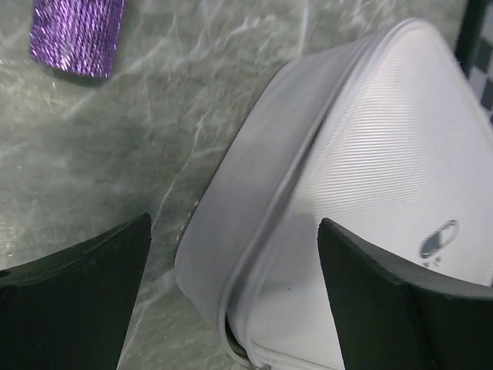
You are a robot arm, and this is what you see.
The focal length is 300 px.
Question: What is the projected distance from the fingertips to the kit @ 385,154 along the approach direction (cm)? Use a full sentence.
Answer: Only counting the approach direction, the kit @ 385,154 is forward of the fingertip plane by 4.5 cm.

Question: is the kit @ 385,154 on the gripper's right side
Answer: Yes.

